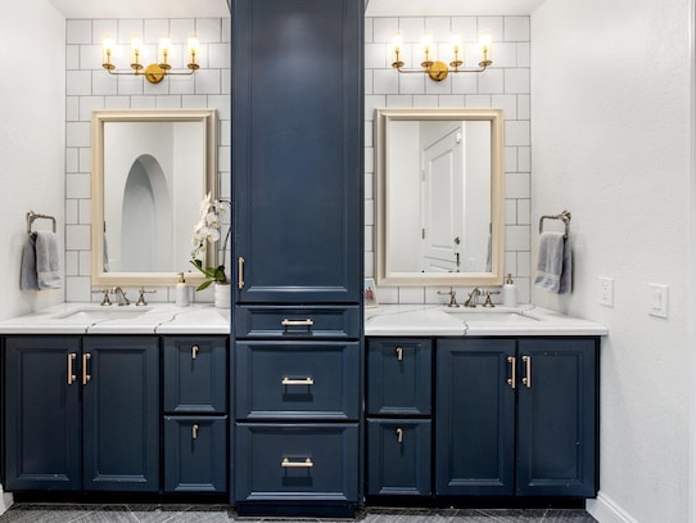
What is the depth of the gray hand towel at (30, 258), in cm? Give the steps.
Edge pixels: (27, 235), (30, 290)
Real span ≈ 29.1 cm
Span in the image = sqrt((30 - 27)^2 + (290 - 235)^2) = 55 px
Focal length ≈ 490 px
Depth = focal length * real span / span in the image = 490 * 29.1 / 55 = 259.3 cm
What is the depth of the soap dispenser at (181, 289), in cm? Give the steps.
Edge pixels: (182, 272), (182, 306)
Real span ≈ 20.2 cm
Span in the image = 306 - 272 = 34 px
Depth = focal length * real span / span in the image = 490 * 20.2 / 34 = 291.1 cm
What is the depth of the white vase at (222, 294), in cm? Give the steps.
Edge pixels: (222, 283), (222, 309)
Real span ≈ 14.7 cm
Span in the image = 309 - 283 = 26 px
Depth = focal length * real span / span in the image = 490 * 14.7 / 26 = 277.0 cm
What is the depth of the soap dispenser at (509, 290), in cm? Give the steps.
Edge pixels: (510, 273), (509, 306)
Real span ≈ 19.6 cm
Span in the image = sqrt((510 - 509)^2 + (306 - 273)^2) = 33 px
Depth = focal length * real span / span in the image = 490 * 19.6 / 33 = 291.0 cm
